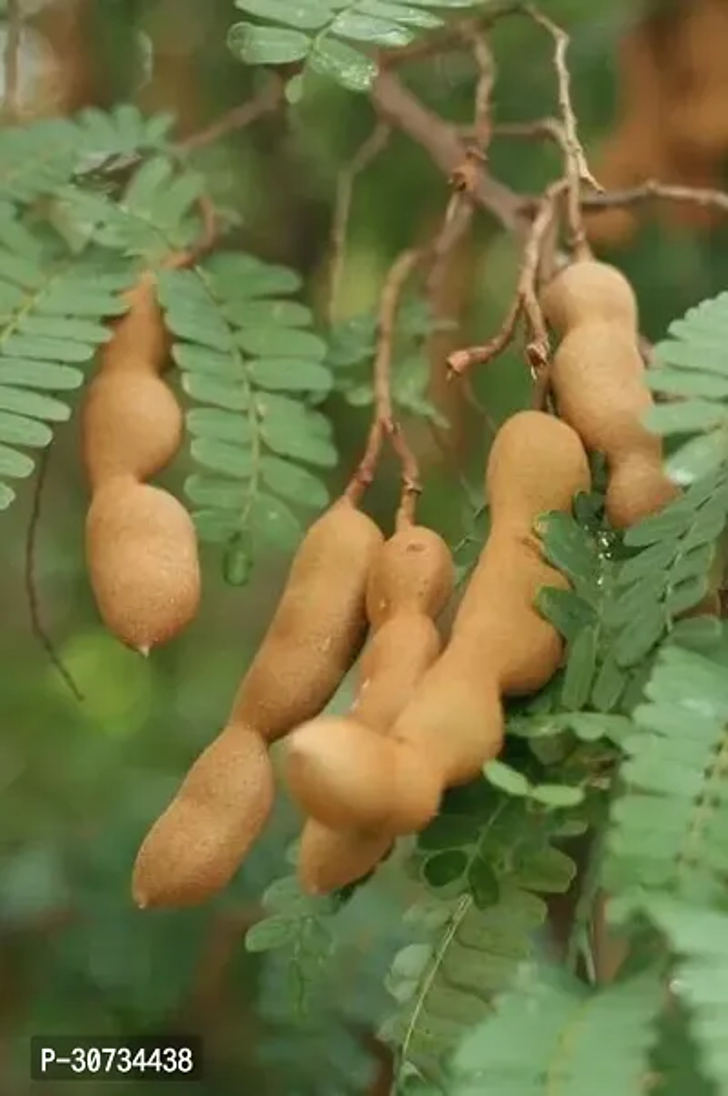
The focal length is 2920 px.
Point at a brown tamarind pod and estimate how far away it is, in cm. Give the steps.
Pixel: (465, 663)
Endpoints: (359, 827), (577, 437)
Span in the image = √((577 - 359)² + (827 - 437)²) = 447 px
True span ≈ 9.9 cm
Depth = focal length × true span / span in the image = 2920 × 9.9 / 447 = 64.7 cm
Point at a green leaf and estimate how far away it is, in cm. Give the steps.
Pixel: (281, 343)
Endpoints: (237, 339), (324, 348)
Span in the image = √((324 - 237)² + (348 - 339)²) = 87 px
True span ≈ 2.4 cm
Depth = focal length × true span / span in the image = 2920 × 2.4 / 87 = 80.6 cm
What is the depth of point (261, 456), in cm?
75.9
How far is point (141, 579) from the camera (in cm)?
68.5
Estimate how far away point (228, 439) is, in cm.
75.6
